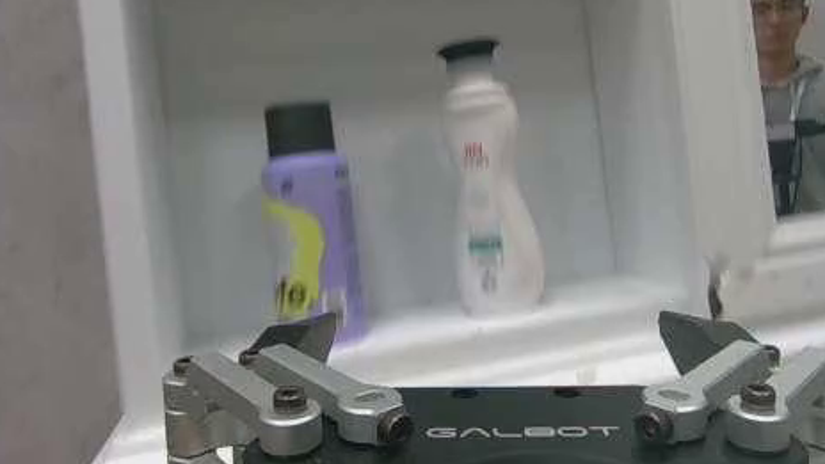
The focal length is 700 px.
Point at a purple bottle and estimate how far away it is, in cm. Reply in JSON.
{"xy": [304, 173], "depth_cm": 34.3}
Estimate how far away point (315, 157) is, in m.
0.348
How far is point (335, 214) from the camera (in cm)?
34.8
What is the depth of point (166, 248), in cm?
35.5
